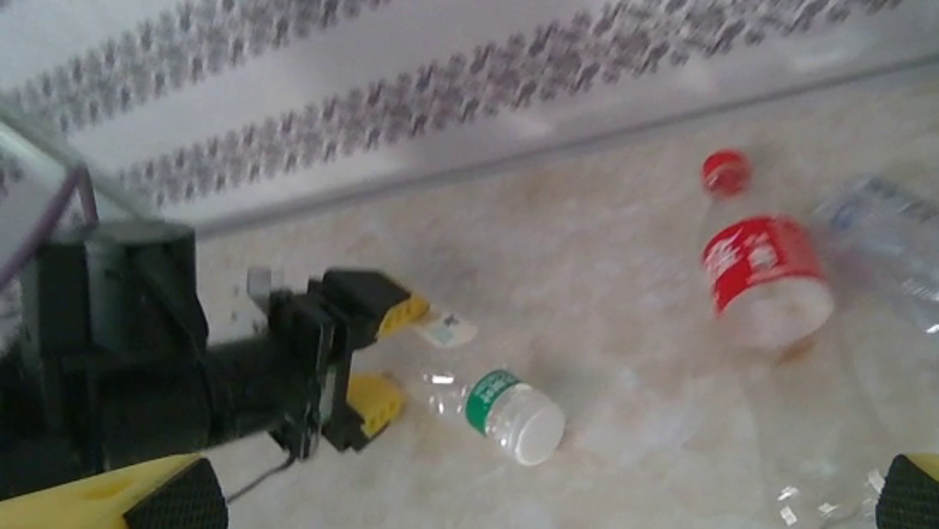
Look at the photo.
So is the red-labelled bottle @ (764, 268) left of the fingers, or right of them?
Right
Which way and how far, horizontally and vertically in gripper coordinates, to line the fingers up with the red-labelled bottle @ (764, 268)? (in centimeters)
Right 11.2 centimeters; down 9.6 centimeters
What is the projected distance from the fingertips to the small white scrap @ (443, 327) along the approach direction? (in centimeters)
31.3 centimeters
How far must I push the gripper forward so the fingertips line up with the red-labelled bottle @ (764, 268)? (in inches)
9.4 inches
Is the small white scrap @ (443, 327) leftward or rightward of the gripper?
Left
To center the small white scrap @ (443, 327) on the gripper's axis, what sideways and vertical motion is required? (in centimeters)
Left 7.0 centimeters; down 18.1 centimeters
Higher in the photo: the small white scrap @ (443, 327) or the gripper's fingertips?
The small white scrap @ (443, 327)
